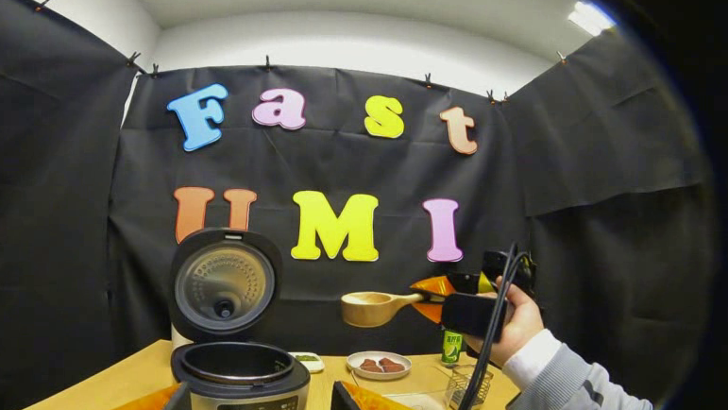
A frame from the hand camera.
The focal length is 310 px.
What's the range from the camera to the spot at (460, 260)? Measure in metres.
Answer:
Approximately 1.241 m.
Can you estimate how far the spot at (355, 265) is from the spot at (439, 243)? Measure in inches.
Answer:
Approximately 14.9 in.
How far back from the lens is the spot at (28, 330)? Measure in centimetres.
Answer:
Approximately 38.2 cm.
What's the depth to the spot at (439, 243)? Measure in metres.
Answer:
Approximately 1.240 m.
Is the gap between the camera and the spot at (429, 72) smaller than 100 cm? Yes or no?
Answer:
No.
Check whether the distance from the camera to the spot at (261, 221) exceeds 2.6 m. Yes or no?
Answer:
No.
